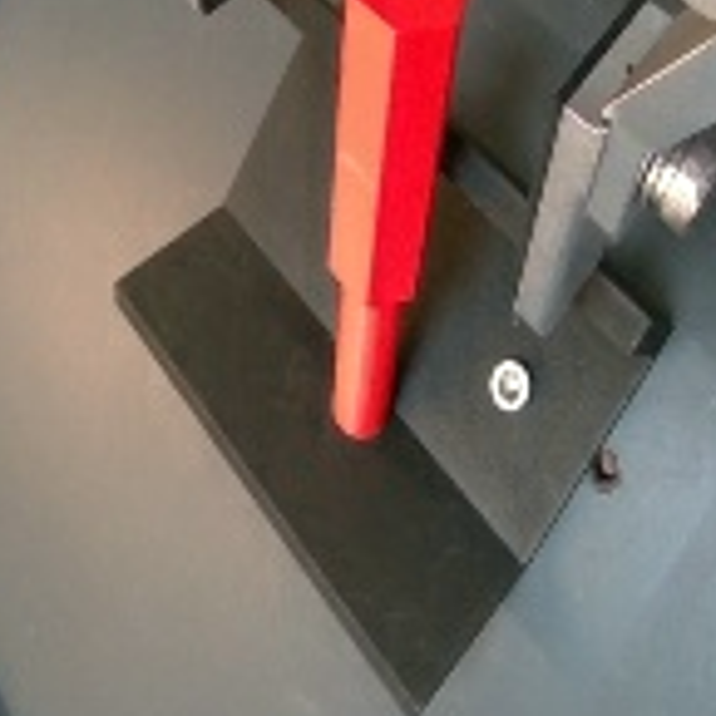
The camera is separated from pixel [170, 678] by 26 cm.
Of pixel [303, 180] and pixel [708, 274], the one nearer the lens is pixel [708, 274].
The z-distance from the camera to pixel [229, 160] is 25 cm.
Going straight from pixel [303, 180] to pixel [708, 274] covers 11 cm.
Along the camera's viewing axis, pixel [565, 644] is 20 cm out.
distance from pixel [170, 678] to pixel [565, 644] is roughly 13 cm
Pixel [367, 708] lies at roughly 23 cm from the camera.
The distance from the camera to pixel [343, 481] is 20 cm.
